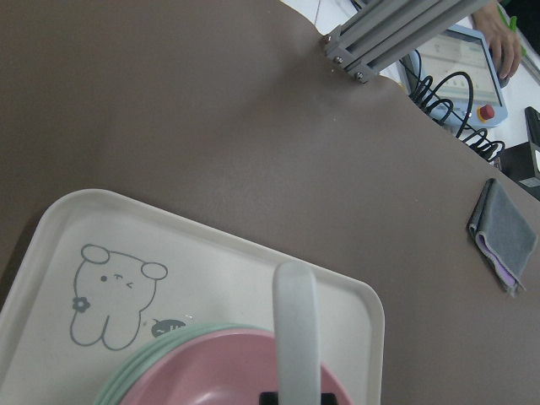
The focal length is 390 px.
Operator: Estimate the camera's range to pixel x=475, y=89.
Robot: 808 mm.
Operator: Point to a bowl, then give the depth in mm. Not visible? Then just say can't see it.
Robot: x=229, y=375, 245 mm
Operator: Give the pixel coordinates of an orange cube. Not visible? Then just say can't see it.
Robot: can't see it
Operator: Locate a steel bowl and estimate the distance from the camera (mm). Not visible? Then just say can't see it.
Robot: can't see it
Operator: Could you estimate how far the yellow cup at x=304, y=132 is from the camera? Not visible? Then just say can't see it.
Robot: can't see it
